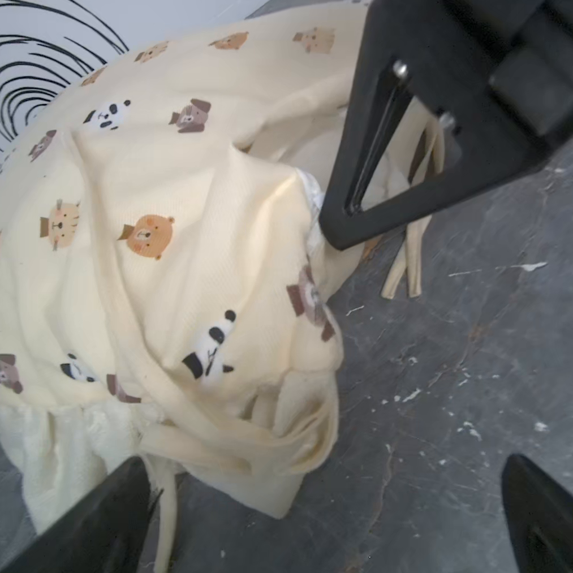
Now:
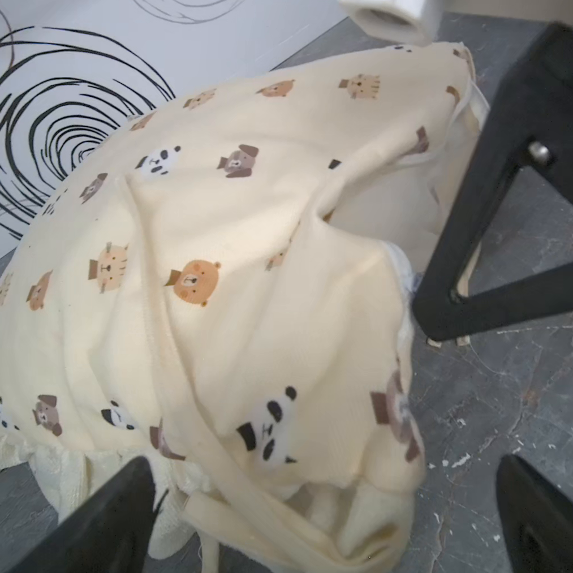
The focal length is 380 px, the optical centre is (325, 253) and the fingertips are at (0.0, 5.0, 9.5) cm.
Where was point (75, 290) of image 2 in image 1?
[26, 248]
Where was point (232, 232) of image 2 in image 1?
[184, 186]
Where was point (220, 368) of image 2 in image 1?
[168, 310]
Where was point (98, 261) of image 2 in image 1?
[49, 219]
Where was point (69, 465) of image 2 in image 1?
[32, 421]
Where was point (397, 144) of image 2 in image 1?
[330, 92]
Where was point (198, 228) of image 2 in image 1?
[149, 183]
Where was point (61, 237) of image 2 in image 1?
[10, 196]
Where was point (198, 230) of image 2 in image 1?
[149, 185]
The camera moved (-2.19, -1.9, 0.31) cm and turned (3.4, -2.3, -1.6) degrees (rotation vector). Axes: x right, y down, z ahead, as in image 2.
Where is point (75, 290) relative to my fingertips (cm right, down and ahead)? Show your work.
Match in image 1: (26, 248)
Lens distortion: small, but non-square pixels can throw off triangulation
Estimated depth: about 22.9 cm
Right of the camera = (x - centre x) * depth / focal length = (75 - 325) * 22.9 / 380 = -15.1 cm
Down from the camera = (y - centre y) * depth / focal length = (290 - 253) * 22.9 / 380 = 2.2 cm
From the fingertips = (right, down, depth) - fingertips = (-15.1, 2.2, 22.9) - (0.0, 5.0, 9.5) = (-15.1, -2.8, 13.4) cm
Between the fingers? no
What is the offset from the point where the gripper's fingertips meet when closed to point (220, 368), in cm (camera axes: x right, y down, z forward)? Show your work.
Match in image 1: (168, 310)
Lens distortion: small, but non-square pixels can throw off triangulation
Estimated depth: about 15.9 cm
Right of the camera: about -4.4 cm
Down from the camera: about 4.5 cm
From the fingertips = (right, down, depth) - fingertips = (-4.4, 4.5, 15.9) - (0.0, 5.0, 9.5) = (-4.4, -0.5, 6.4) cm
Between the fingers? no
